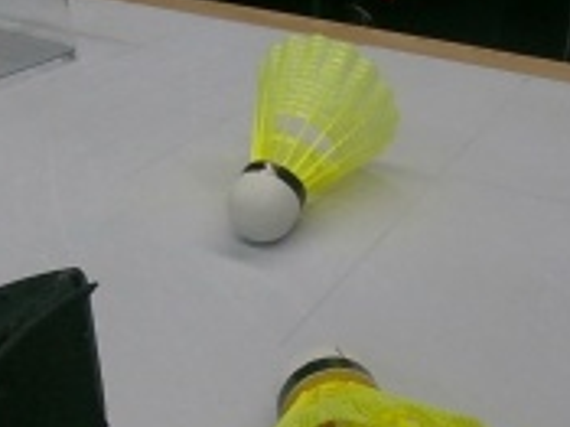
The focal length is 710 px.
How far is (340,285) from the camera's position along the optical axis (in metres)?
0.249

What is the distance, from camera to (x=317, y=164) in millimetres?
278

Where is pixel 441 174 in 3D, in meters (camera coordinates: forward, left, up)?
(0.318, -0.072, 0.018)

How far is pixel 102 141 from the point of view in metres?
0.357

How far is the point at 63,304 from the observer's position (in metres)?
0.083

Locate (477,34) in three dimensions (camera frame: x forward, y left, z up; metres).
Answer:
(1.690, -0.465, 0.430)

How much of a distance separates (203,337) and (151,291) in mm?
32

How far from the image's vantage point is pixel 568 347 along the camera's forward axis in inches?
8.47

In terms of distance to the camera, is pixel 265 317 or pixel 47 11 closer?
pixel 265 317

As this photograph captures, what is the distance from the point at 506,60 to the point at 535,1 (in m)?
1.273

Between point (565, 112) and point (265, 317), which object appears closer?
point (265, 317)

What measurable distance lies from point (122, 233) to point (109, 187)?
3.8cm

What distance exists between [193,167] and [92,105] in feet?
0.309

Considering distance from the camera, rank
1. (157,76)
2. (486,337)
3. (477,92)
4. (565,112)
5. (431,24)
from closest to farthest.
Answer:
(486,337), (565,112), (477,92), (157,76), (431,24)

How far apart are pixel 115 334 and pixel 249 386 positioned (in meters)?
0.050

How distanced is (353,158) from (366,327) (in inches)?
3.35

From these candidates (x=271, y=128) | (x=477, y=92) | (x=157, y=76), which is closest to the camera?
(x=271, y=128)

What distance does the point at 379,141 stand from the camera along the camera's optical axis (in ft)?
0.977

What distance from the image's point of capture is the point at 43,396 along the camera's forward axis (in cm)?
7.9

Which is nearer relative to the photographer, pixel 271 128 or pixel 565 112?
pixel 271 128

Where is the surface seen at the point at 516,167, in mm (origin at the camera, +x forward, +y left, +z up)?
(323, -108, 22)

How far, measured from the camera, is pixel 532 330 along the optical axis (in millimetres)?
222

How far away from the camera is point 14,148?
0.352 m
